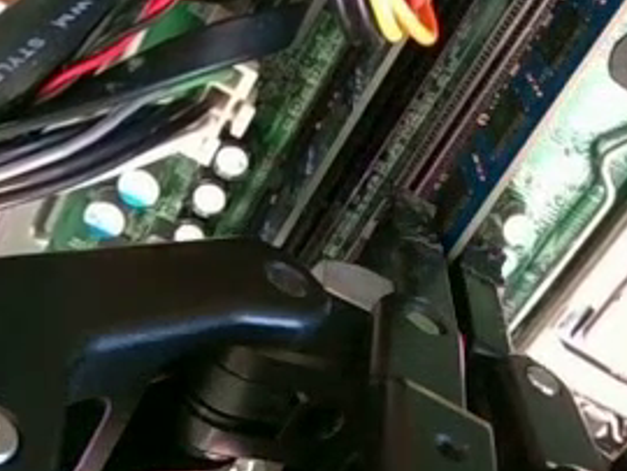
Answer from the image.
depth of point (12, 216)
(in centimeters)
19.3 centimeters

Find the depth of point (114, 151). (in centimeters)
13.0 centimeters

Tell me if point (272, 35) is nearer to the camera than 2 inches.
no

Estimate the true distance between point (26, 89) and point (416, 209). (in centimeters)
7.1 centimeters

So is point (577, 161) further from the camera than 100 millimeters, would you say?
yes

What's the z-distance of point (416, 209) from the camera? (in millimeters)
163 millimeters

